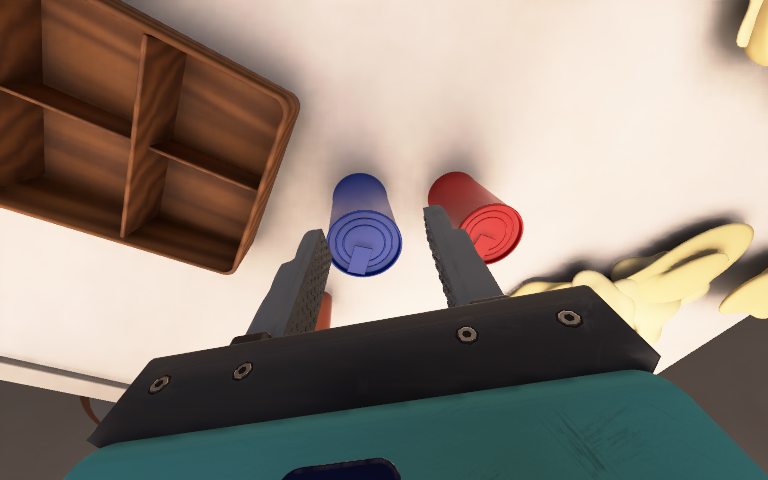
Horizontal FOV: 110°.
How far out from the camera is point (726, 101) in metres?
0.272

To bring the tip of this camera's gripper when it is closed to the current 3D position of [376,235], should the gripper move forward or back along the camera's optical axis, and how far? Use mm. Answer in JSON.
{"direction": "forward", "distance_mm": 46}

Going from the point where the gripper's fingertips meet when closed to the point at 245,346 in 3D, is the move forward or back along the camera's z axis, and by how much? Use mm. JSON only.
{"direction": "back", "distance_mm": 84}

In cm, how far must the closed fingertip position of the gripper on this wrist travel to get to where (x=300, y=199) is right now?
14.9

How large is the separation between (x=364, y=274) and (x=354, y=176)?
10.0cm

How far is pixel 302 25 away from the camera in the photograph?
20.7 cm

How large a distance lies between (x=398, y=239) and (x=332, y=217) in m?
0.053

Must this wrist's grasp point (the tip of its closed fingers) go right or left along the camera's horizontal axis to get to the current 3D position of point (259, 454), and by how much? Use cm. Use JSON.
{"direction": "left", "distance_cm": 1.6}

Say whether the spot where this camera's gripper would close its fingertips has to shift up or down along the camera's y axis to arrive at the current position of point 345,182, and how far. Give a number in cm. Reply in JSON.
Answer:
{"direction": "up", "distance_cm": 4.9}

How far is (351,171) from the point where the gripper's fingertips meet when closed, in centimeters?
13.1

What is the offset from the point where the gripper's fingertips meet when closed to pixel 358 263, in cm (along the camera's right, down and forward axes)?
(-1.5, 2.1, 5.4)

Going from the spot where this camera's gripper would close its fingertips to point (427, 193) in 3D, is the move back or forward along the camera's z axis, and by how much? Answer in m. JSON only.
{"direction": "forward", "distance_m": 0.132}

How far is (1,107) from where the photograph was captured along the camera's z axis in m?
0.184

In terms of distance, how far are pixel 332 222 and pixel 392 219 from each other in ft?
0.143

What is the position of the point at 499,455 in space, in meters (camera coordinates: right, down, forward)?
(0.016, 0.031, 0.039)

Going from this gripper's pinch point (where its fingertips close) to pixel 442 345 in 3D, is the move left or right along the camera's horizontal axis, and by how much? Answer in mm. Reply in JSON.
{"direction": "right", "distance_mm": 17}

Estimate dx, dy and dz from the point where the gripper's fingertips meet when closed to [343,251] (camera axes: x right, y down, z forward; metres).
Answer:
(-0.025, 0.012, 0.050)

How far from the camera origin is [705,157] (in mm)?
300

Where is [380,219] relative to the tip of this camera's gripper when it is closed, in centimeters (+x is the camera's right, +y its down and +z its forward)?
(0.2, -1.1, 4.0)

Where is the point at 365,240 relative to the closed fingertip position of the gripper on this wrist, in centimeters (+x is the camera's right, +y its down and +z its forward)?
(-0.9, 0.4, 4.7)
